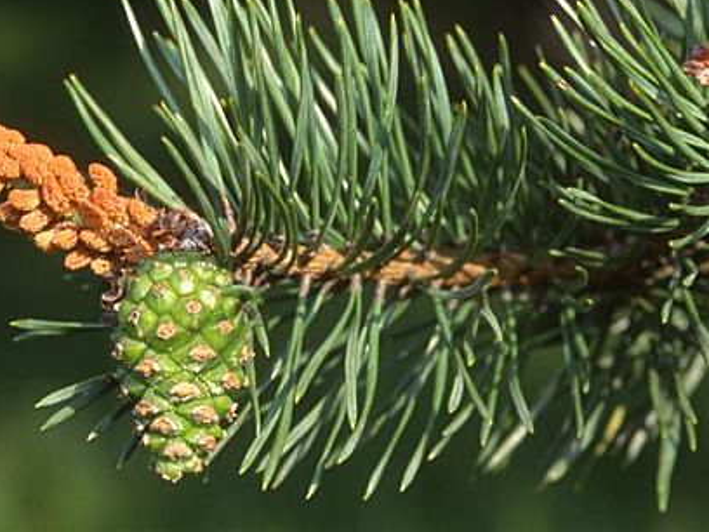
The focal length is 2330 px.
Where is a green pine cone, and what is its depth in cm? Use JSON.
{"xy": [181, 357], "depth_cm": 35.3}
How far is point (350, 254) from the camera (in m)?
0.37
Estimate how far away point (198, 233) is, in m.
0.36
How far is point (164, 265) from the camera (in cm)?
35.2
